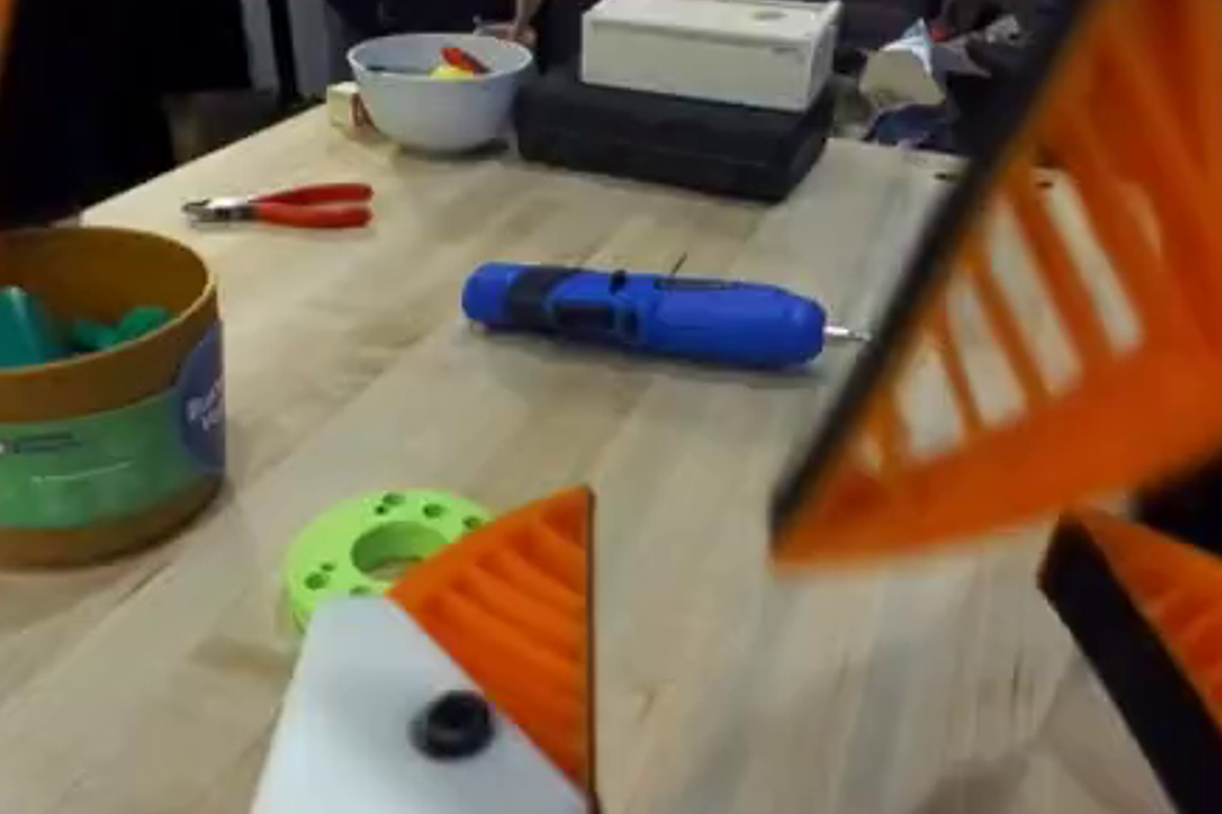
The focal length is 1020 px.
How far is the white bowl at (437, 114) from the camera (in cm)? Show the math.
Physical size ≈ 12.2 cm
Edges: (361, 92), (513, 92)
Size in pixels = 513 - 361 = 152 px
Distance from the camera = focal length · physical size / size in pixels = 1020 · 12.2 / 152 = 81.9 cm
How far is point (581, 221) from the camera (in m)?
0.757
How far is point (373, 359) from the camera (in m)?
0.577
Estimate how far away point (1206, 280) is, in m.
0.122
